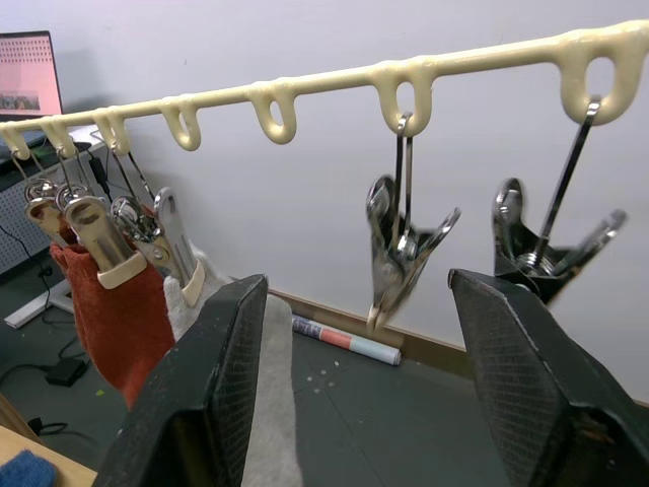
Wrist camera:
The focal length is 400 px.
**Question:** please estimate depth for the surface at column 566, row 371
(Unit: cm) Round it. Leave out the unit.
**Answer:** 6

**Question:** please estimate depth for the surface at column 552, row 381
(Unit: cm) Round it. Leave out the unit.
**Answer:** 6

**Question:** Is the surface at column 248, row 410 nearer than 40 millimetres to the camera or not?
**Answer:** Nope.

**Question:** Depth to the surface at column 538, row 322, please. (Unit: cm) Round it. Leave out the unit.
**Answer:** 7

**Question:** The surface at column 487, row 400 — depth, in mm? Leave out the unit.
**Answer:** 85

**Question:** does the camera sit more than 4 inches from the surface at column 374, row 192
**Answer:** Yep.

